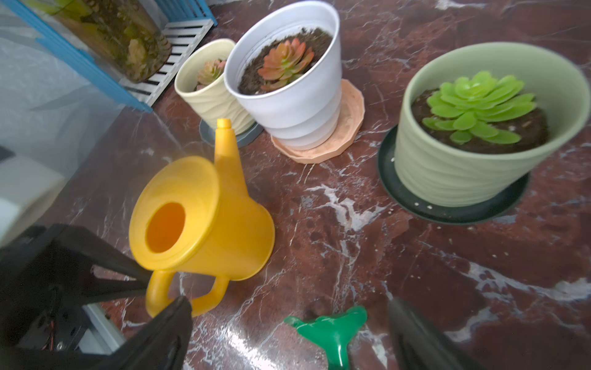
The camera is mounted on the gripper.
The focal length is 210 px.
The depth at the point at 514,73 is 16.1 cm.
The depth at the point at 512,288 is 17.4 cm.
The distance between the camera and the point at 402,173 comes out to 21.7 cm.
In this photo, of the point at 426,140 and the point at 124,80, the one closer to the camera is the point at 426,140.
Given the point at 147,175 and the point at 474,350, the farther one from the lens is the point at 147,175.
